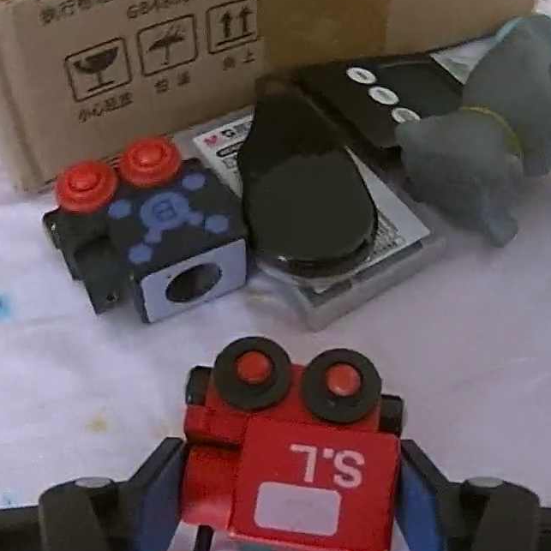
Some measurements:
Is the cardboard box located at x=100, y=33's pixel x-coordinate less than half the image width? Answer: Yes.
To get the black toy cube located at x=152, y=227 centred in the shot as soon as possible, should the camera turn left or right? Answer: Left.
